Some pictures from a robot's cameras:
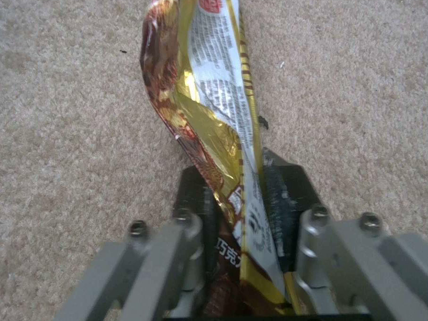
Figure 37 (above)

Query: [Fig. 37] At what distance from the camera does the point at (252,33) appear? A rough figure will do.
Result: 20 cm
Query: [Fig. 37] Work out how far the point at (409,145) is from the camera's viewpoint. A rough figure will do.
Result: 18 cm
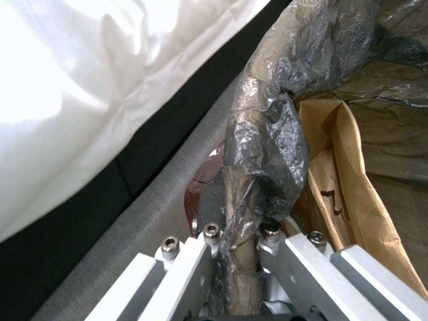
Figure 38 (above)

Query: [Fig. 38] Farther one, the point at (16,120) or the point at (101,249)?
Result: the point at (101,249)
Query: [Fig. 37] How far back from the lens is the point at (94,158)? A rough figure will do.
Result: 16 cm
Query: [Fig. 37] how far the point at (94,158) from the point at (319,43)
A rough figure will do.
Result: 20 cm
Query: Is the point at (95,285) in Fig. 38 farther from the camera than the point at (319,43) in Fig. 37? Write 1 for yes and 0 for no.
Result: 1
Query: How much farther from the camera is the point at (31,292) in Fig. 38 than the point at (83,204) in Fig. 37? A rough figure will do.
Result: 15 cm
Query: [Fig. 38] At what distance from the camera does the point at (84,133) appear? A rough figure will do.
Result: 23 cm
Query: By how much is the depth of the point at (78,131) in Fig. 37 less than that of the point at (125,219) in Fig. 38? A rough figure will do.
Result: 24 cm
